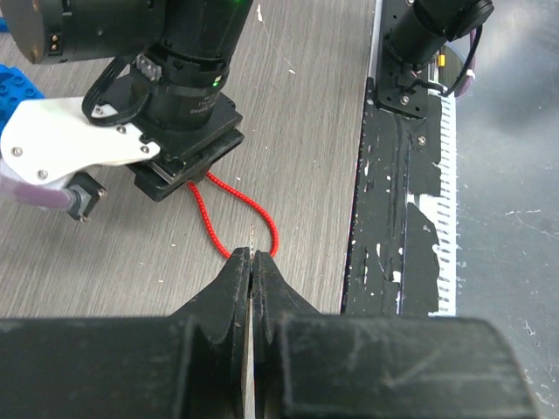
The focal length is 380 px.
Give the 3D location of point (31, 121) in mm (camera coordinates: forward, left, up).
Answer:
(198, 136, 48)

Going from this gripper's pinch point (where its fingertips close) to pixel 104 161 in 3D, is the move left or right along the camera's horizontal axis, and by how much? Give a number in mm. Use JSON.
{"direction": "left", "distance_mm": 87}

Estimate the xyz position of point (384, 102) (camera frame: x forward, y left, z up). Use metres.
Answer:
(0.469, -0.128, 0.131)

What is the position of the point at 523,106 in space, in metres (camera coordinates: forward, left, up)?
(0.557, -0.347, 0.148)

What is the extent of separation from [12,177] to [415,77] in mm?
461

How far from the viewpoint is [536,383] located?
413 mm

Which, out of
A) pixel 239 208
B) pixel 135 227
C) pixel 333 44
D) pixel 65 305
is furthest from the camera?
pixel 333 44

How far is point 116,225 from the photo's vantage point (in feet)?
1.097

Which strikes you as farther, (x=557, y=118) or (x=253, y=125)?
(x=557, y=118)

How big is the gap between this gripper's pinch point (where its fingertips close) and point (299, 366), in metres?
0.118

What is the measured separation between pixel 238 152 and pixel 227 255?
0.367 ft

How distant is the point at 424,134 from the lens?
480mm

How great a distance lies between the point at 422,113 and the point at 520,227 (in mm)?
184

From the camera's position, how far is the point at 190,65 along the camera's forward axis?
209mm

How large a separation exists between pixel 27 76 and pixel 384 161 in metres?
0.389

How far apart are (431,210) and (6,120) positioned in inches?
17.33

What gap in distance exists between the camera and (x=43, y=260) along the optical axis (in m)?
0.307

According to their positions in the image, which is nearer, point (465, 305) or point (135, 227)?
point (135, 227)

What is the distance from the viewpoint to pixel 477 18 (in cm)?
40.3

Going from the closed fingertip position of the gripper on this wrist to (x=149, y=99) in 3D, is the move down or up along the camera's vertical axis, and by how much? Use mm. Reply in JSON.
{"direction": "up", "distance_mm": 87}

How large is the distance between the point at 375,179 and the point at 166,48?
0.297 metres

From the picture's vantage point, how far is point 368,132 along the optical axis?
0.458 metres

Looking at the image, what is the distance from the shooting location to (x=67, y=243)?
0.317m

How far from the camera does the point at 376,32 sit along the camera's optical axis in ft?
1.700

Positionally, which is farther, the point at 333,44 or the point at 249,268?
the point at 333,44

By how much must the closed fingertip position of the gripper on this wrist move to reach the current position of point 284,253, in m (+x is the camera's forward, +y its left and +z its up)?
(0.228, -0.017, -0.025)

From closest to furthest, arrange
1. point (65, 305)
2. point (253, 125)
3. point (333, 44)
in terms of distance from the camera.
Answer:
1. point (65, 305)
2. point (253, 125)
3. point (333, 44)
